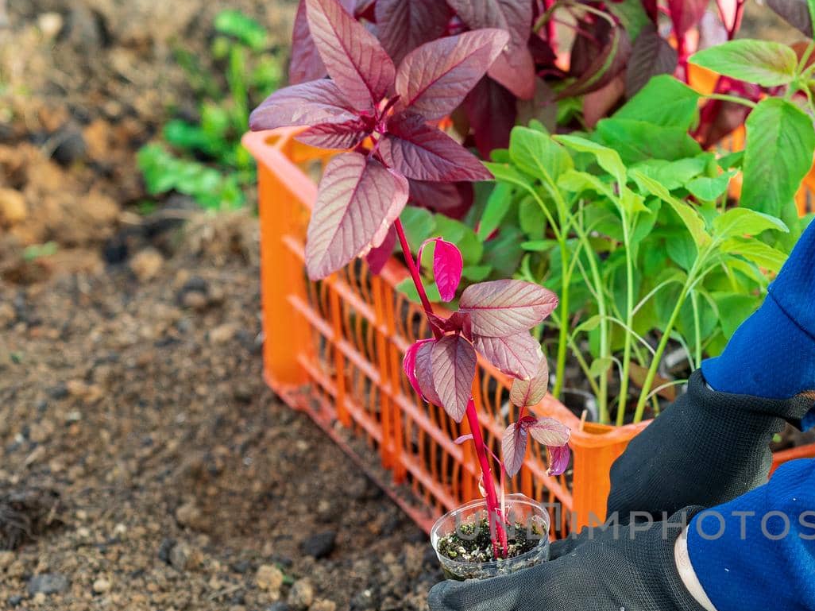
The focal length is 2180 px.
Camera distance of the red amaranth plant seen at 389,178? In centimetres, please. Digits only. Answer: 136
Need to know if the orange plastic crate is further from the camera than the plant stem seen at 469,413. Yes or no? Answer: yes
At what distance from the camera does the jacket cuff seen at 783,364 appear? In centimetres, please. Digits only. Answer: 146
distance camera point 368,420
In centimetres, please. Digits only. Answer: 188
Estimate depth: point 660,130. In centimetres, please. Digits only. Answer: 163
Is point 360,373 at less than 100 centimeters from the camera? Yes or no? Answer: no
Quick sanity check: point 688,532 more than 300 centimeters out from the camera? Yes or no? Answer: no
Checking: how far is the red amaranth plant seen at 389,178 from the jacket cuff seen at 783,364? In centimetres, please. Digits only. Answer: 29
